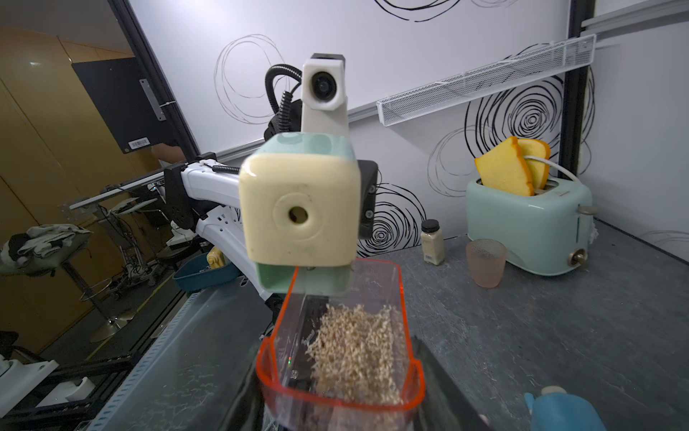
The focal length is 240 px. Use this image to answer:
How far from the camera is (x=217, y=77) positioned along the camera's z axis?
2.067 feet

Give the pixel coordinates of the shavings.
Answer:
(357, 346)

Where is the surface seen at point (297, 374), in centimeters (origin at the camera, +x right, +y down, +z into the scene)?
(-1.3, 4.9, 7.9)

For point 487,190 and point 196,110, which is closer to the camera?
point 487,190

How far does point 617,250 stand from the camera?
0.512 m

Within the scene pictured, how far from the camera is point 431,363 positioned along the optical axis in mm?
75

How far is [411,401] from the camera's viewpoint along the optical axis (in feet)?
0.209

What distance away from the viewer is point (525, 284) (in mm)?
501

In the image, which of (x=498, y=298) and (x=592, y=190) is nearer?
(x=498, y=298)

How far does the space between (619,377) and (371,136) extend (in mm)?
617

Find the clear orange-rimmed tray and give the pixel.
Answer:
[298, 320]

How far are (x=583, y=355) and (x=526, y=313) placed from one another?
0.089m

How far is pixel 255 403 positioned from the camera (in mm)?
66

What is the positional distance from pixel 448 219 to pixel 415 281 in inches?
10.61

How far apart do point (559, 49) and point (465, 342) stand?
2.072 ft

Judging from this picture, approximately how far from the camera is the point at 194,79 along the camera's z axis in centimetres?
63.4

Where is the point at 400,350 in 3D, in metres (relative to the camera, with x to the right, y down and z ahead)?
(0.022, 0.044, 0.084)

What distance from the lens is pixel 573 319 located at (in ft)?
1.369

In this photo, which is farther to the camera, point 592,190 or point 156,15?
point 592,190
